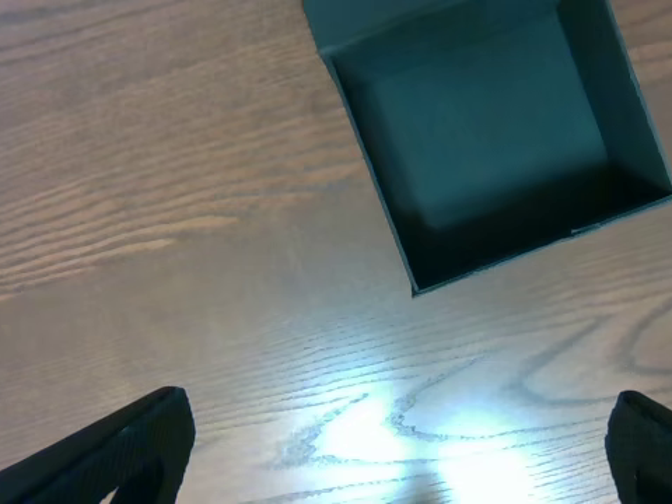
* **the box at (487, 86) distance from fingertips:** 35.1 centimeters
